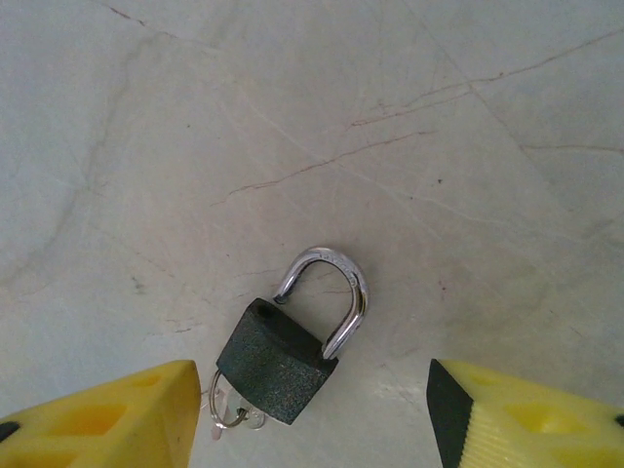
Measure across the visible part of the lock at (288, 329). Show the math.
Real size ≈ 3.1 cm
Edges: (248, 307), (337, 357)
Size in pixels = √((337 - 248)² + (357 - 307)²) = 102 px
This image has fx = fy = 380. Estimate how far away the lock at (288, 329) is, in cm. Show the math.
Depth = focal length · real size / size in pixels = 380 · 3.1 / 102 = 11.5 cm
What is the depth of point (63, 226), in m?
0.174
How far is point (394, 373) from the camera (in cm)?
10.9
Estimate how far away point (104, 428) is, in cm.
7.3
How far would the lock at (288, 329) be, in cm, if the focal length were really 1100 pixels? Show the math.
Depth = focal length · real size / size in pixels = 1100 · 3.1 / 102 = 33.4 cm
